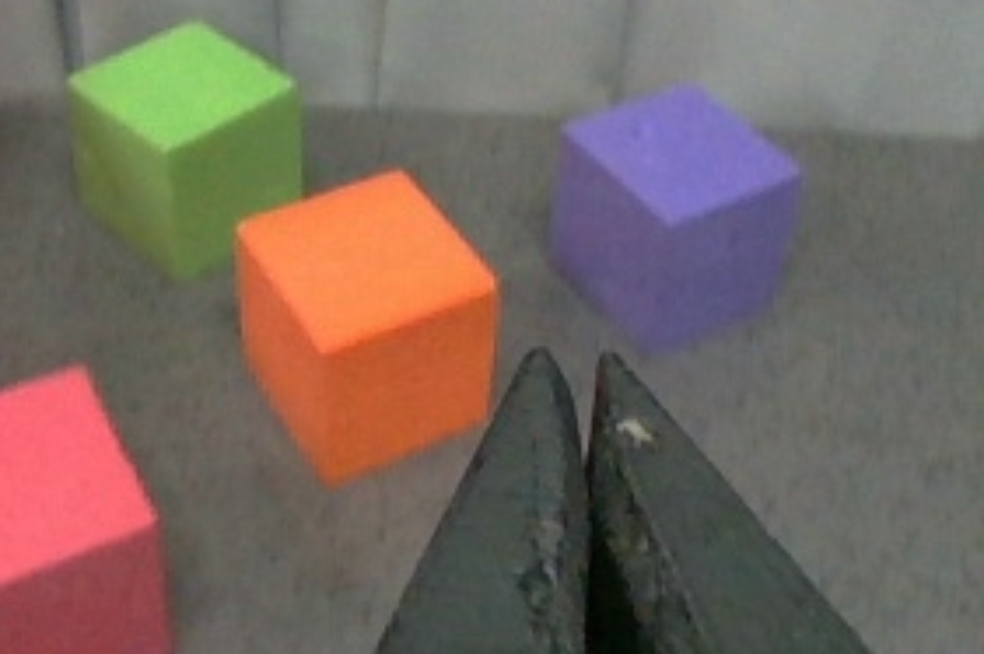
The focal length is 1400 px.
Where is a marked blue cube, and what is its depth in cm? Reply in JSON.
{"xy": [674, 197], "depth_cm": 45.5}
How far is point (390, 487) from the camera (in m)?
0.43
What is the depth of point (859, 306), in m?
0.51
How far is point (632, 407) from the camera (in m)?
0.09
